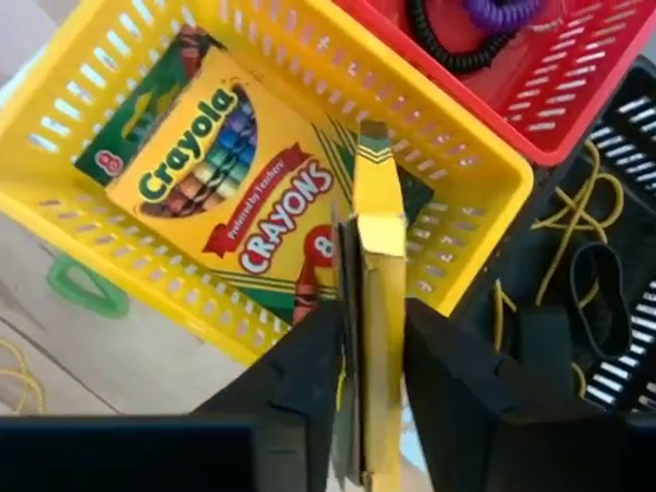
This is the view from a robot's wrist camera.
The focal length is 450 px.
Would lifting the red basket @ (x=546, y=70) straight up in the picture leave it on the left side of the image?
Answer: no
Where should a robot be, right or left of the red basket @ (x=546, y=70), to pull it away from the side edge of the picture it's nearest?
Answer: left
